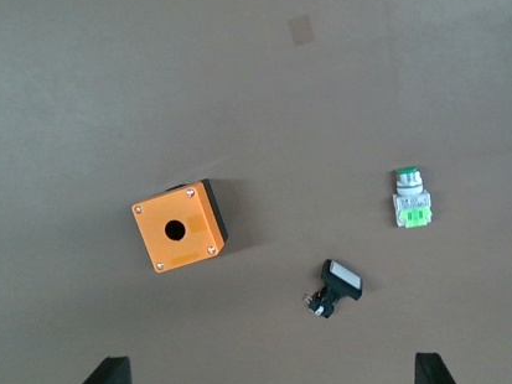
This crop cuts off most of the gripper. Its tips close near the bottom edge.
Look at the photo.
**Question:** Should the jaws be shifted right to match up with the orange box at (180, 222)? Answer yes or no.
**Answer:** no

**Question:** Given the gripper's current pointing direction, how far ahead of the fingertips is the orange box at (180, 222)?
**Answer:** 33.0 cm

